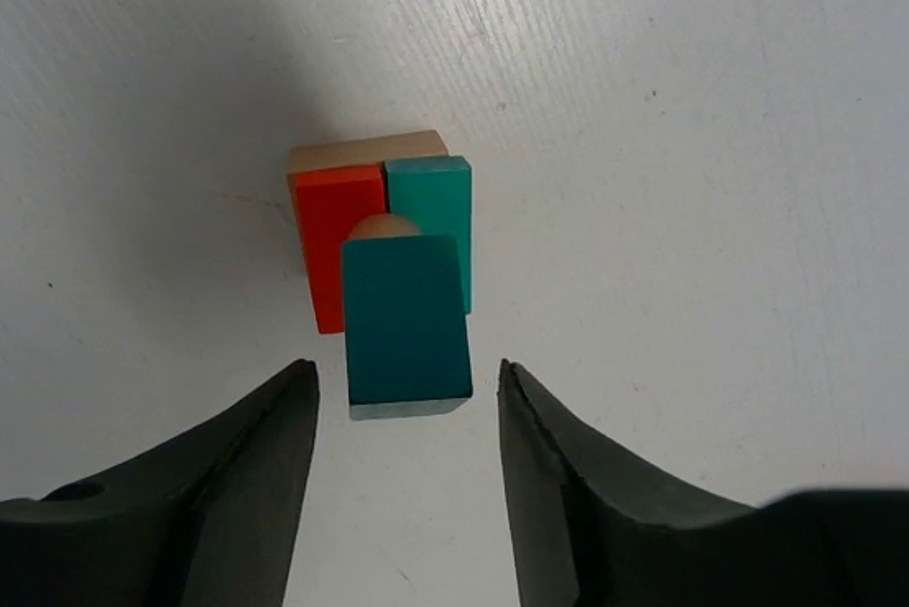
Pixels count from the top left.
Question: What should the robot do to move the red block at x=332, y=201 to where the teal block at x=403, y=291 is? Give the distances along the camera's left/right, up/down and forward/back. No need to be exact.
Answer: Right 2 centimetres, down 3 centimetres, back 5 centimetres.

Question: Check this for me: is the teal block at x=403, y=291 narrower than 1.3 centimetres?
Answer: No.

